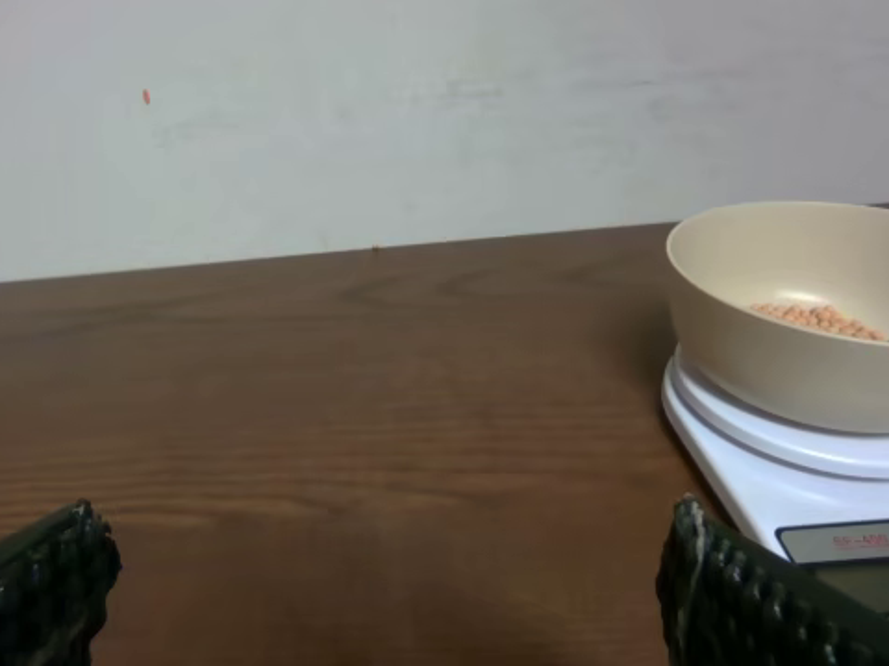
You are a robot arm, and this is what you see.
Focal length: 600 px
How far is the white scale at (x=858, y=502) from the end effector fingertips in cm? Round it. 27
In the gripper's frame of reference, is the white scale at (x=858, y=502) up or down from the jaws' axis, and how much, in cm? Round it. down 11
